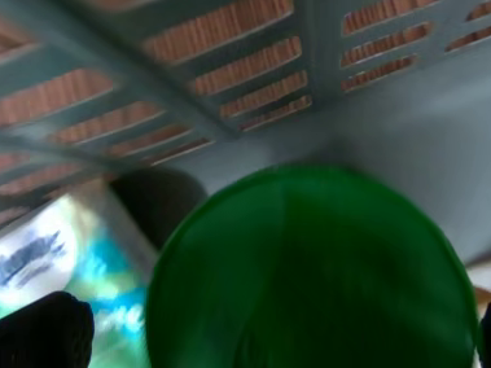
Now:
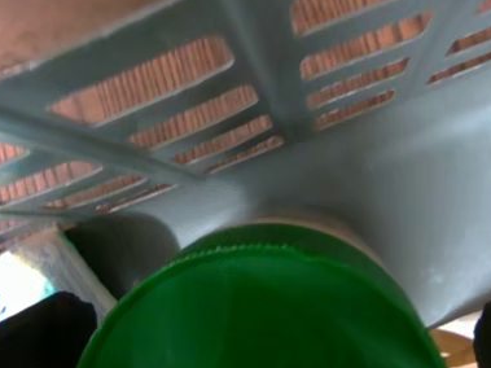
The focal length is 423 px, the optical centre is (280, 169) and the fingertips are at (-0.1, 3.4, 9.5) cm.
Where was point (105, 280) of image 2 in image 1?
[146, 229]
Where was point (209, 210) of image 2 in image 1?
[238, 169]
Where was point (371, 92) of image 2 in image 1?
[395, 55]
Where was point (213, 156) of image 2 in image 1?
[251, 111]
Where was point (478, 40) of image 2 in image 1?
out of view
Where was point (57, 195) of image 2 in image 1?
[113, 140]
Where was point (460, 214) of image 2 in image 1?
[470, 175]
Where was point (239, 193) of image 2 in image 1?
[267, 153]
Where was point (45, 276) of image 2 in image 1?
[96, 220]
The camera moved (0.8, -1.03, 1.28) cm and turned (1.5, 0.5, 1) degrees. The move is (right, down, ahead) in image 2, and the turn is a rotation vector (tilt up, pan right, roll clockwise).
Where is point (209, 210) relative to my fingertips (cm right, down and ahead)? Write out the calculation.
Same point in image 1: (238, 169)
Lens distortion: small
Corrected for the turn = (238, 169) rotated by (-1.5, -0.5, -1) degrees = (234, 181)
Disparity in y = 181 - 210 = -29 px
Pixels from centre = 181 - 169 = 12 px
Depth = (focal length × move down - pixels from centre × move ahead) / disparity = (423 × (-1.03) - 12 × 1.28) / (-29) = (-435.69 - 15.36) / (-29) = -451.05 / (-29) = 15.6 cm
Right of the camera = (x - centre x) × depth / focal length = (209 - 280) × 15.6 / 423 = -2.6 cm
Down from the camera = (y - centre y) × depth / focal length = (210 - 169) × 15.6 / 423 = 1.5 cm
From the fingertips = (right, down, depth) - fingertips = (-2.6, 1.5, 15.6) - (-0.1, 3.4, 9.5) = (-2.5, -1.9, 6.1) cm
Between the fingers? no
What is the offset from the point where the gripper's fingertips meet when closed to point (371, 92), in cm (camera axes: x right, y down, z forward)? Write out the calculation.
Same point in image 1: (395, 55)
Lens distortion: small
Corrected for the turn = (395, 55) rotated by (-1.5, -0.5, -1) degrees = (388, 65)
Disparity in y = 65 - 92 = -27 px
Pixels from centre = 65 - 169 = -104 px
Depth = (focal length × move down - pixels from centre × move ahead) / disparity = (423 × (-1.03) - (-104) × 1.28) / (-27) = (-435.69 - (-133.12)) / (-27) = -302.57 / (-27) = 11.2 cm
Right of the camera = (x - centre x) × depth / focal length = (371 - 280) × 11.2 / 423 = 2.4 cm
Down from the camera = (y - centre y) × depth / focal length = (92 - 169) × 11.2 / 423 = -2.0 cm
From the fingertips = (right, down, depth) - fingertips = (2.4, -2.0, 11.2) - (-0.1, 3.4, 9.5) = (2.5, -5.4, 1.7) cm
Between the fingers? no
